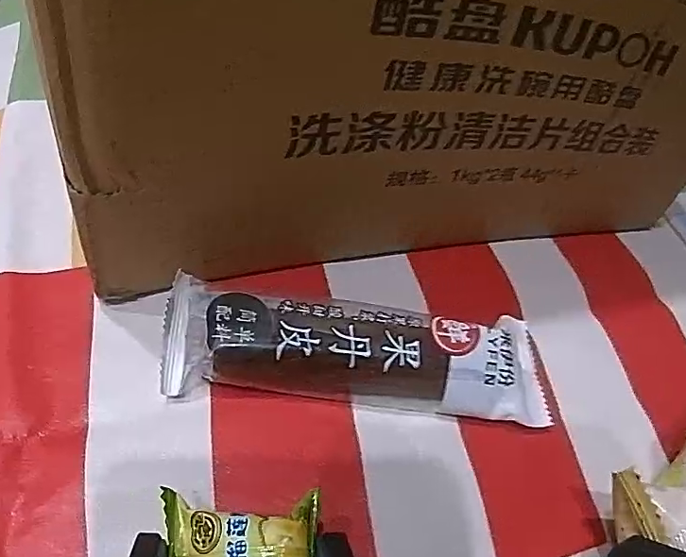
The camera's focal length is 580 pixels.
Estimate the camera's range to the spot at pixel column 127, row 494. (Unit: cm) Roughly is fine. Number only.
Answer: 12
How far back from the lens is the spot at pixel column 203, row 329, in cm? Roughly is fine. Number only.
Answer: 14
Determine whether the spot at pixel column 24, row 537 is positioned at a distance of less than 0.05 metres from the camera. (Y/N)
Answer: N
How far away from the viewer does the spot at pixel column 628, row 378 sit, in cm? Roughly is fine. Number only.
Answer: 18
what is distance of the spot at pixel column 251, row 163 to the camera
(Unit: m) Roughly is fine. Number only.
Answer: 0.14
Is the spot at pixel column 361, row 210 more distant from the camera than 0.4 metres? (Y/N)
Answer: N
